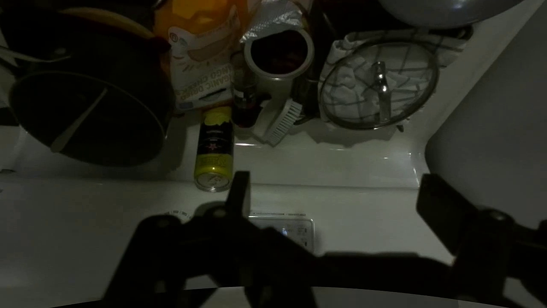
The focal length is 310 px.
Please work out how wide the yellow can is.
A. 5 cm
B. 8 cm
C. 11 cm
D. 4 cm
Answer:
A
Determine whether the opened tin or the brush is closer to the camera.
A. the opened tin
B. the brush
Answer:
A
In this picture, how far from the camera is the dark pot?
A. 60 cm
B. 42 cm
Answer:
B
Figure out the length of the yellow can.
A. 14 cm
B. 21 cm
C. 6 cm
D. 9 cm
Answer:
A
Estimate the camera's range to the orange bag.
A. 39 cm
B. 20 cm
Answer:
A
